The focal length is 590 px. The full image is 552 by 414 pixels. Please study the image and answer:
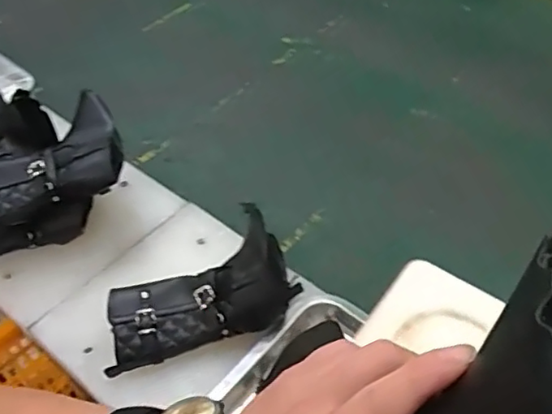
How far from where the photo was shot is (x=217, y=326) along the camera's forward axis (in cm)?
60.2

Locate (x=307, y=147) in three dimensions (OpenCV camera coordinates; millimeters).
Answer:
(50, -95, 943)

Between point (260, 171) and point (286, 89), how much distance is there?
14.7cm

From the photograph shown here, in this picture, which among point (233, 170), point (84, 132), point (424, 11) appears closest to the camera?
point (84, 132)

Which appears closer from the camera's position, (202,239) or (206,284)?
(206,284)

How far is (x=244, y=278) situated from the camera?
23.70 inches

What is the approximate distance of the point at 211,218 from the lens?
0.74 m

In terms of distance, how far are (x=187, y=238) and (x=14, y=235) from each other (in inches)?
7.72

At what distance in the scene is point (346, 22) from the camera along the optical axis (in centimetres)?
111.8

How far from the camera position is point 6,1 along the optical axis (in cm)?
121.9

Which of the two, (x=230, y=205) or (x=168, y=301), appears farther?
(x=230, y=205)

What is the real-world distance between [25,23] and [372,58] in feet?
2.27

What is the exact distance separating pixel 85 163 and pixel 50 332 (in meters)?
0.19

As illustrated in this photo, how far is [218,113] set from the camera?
0.94m

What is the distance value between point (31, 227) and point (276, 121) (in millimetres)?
423

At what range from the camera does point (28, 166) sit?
66.6 cm

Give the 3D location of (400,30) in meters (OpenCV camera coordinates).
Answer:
(0.238, -0.337, 1.130)

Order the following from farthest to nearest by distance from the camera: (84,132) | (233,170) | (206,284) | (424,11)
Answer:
1. (424,11)
2. (233,170)
3. (84,132)
4. (206,284)

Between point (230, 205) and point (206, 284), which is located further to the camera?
point (230, 205)

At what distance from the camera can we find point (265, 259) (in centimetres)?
59.1

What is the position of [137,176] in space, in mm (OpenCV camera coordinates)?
(-187, -41, 801)

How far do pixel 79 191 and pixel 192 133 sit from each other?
25.8 centimetres

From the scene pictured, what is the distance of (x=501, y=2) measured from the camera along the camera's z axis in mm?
1104
